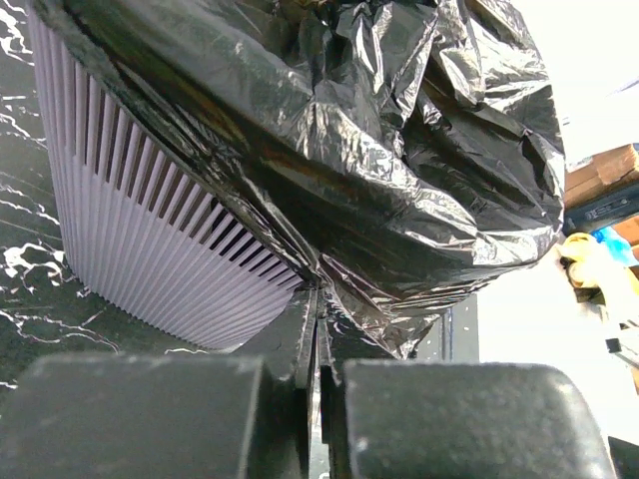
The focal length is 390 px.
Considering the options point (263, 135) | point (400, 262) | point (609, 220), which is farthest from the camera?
point (609, 220)

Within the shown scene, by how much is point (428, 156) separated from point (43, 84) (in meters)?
0.17

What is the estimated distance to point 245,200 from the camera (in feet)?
0.44

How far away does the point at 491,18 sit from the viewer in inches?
8.81

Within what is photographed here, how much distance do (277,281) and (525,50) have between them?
20.4 cm

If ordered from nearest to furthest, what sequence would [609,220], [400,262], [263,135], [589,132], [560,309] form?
1. [263,135]
2. [400,262]
3. [589,132]
4. [560,309]
5. [609,220]

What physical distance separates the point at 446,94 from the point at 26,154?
35.8 centimetres

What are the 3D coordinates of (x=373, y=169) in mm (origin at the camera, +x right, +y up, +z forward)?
(16, 22, 118)

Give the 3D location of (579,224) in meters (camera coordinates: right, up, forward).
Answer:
(0.562, 0.042, 0.838)

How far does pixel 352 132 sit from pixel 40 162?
1.160 feet

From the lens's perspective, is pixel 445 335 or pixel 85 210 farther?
pixel 445 335

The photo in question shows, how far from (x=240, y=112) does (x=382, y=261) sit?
71 mm

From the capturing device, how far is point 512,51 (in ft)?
0.75

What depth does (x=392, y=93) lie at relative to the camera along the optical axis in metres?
0.17

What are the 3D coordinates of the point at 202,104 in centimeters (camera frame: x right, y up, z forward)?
(-3.4, 4.0, 11.2)

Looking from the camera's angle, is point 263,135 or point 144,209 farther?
point 144,209

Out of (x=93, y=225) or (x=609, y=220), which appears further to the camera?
(x=609, y=220)

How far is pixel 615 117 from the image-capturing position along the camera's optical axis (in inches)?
18.42

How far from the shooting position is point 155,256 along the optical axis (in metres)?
0.22

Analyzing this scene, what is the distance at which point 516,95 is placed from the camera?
22.0cm

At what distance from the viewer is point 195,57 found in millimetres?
106

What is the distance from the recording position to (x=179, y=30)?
10.3 cm
